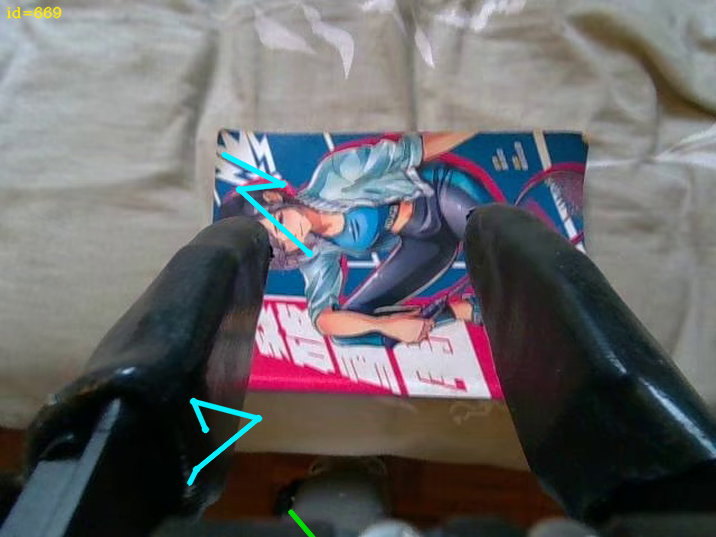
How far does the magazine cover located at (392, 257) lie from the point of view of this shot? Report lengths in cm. 24.2 cm
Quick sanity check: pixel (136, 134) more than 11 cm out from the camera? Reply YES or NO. YES
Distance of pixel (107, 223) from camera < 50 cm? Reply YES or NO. YES
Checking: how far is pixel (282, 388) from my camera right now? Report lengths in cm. 23.9 cm
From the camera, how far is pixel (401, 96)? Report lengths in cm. 26.2 cm
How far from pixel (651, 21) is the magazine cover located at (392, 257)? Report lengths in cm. 20.4 cm
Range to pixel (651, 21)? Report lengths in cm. 25.3 cm
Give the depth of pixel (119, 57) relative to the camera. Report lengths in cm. 27.4 cm
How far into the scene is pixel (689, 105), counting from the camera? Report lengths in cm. 25.1 cm
